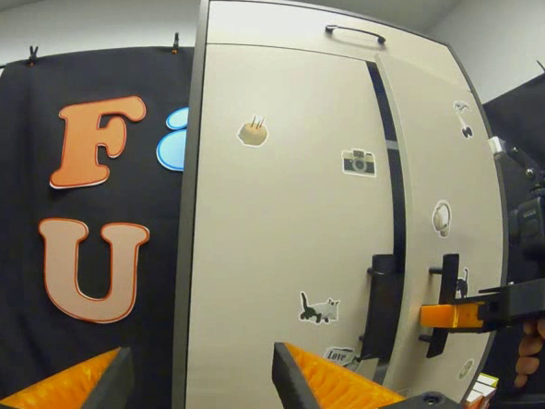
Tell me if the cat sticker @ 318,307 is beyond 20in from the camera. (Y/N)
N.
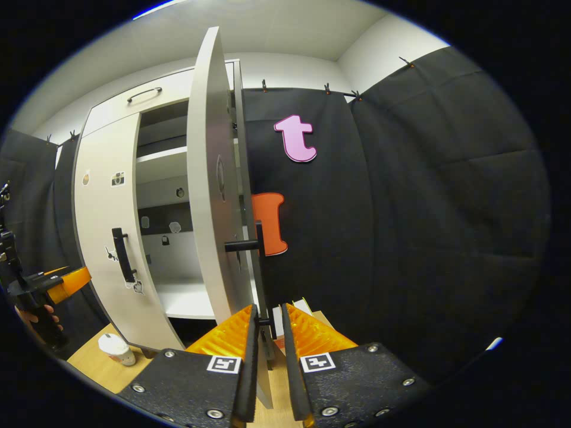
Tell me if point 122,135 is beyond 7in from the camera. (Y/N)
Y.
